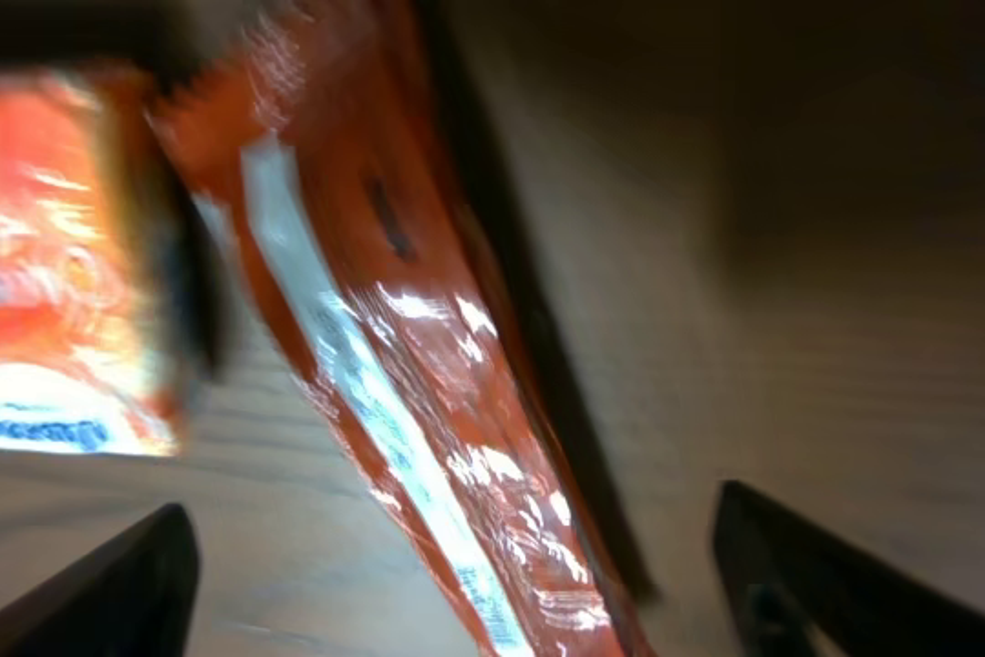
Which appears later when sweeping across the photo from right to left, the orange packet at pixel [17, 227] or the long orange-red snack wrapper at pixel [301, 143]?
the orange packet
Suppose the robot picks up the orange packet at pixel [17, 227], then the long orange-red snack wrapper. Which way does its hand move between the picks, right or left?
right
